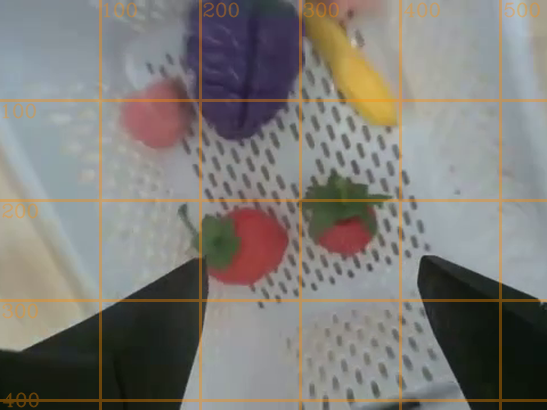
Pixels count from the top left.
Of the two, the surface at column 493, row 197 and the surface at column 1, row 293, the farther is the surface at column 1, row 293.
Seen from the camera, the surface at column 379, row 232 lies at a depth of 20.6cm.
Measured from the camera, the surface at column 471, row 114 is 16.1cm away.
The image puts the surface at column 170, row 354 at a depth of 7.8cm.
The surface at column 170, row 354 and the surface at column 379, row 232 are 15.2cm apart.
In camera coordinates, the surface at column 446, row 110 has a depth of 17.2cm.
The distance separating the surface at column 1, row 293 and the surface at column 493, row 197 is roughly 28.5cm.
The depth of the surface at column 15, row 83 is 19.8cm.
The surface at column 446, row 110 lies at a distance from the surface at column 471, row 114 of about 1.4cm.
